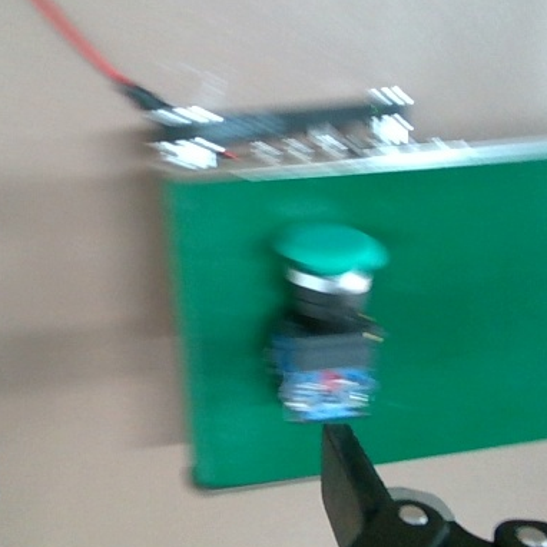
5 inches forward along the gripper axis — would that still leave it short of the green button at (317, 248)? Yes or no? no
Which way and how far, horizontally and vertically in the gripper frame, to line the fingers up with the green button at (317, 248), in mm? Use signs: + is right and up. [+60, +48]
